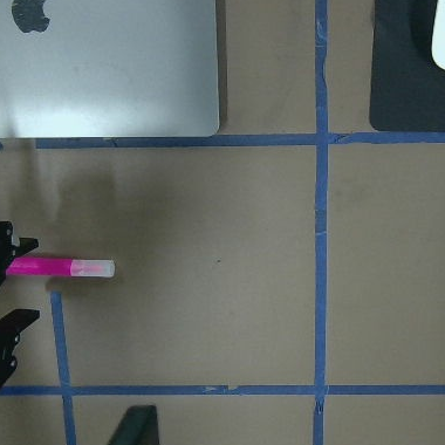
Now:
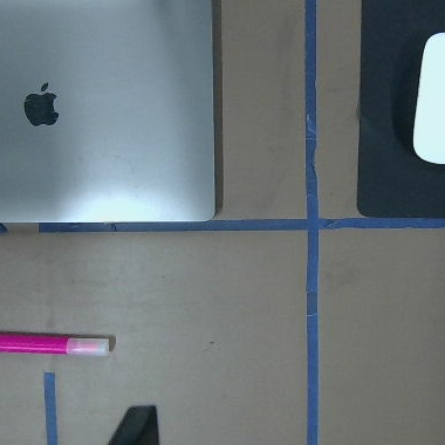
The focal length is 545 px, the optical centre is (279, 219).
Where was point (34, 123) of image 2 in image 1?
[23, 29]
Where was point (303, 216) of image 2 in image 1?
[312, 130]
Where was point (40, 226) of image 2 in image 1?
[37, 142]
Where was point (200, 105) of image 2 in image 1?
[201, 9]
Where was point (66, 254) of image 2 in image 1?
[65, 172]
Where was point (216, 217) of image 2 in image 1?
[220, 131]
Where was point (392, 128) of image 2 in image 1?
[409, 33]
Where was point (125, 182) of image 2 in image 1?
[124, 94]
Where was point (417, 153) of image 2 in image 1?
[435, 62]
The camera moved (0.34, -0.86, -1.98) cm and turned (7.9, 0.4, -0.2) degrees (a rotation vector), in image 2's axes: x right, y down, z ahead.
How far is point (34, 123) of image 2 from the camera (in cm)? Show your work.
Match in image 1: (23, 29)
Lens distortion: small
With the camera's turn undone = (23, 29) rotated by (-7.9, -0.4, 0.2) degrees = (28, 109)
Shift in y = 109 - 123 = -14 px
Pixels from centre = 109 - 219 = -110 px
Depth = (focal length * move down - pixels from centre * move ahead) / shift = (545 * (-0.86) - (-110) * (-1.98)) / (-14) = (-468.7 - 217.8) / (-14) = -686.5 / (-14) = 49.0 cm
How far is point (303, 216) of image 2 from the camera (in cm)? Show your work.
Match in image 1: (312, 130)
Lens distortion: small
With the camera's turn undone = (312, 130) rotated by (-7.9, -0.4, 0.2) degrees = (308, 206)
Shift in y = 206 - 216 = -10 px
Pixels from centre = 206 - 219 = -13 px
Depth = (focal length * move down - pixels from centre * move ahead) / shift = (545 * (-0.86) - (-13) * (-1.98)) / (-10) = (-468.7 - 25.74) / (-10) = -494.44 / (-10) = 49.4 cm
